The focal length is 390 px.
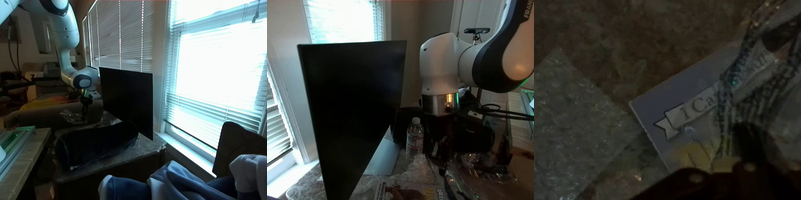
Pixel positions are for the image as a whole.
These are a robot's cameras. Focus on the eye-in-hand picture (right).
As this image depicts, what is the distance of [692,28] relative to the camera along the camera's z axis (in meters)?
0.27

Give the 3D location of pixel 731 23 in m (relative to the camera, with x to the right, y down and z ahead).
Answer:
(0.045, -0.055, 0.274)

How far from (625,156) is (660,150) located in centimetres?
2.5

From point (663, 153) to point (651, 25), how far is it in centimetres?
9.1

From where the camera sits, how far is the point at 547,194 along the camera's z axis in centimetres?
27.5

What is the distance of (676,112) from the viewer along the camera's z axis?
27.3cm

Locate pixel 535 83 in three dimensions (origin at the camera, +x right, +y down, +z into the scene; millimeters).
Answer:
(-88, -11, 263)

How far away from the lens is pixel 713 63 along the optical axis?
272mm

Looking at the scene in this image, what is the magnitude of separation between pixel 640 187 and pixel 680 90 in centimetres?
7.7

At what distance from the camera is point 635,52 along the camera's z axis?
0.886 feet

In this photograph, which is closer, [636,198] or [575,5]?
[636,198]

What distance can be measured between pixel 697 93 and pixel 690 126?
0.96 inches

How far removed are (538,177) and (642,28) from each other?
126 millimetres

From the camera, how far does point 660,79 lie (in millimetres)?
275

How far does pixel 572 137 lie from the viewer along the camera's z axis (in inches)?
10.68

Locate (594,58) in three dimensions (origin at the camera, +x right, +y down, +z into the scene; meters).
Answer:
(-0.050, -0.028, 0.267)

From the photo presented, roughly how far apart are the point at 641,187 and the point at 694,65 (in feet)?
0.31

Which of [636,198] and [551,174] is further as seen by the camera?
[551,174]

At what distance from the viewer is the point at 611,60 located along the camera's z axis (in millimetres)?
269

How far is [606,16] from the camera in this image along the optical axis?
26.5 centimetres
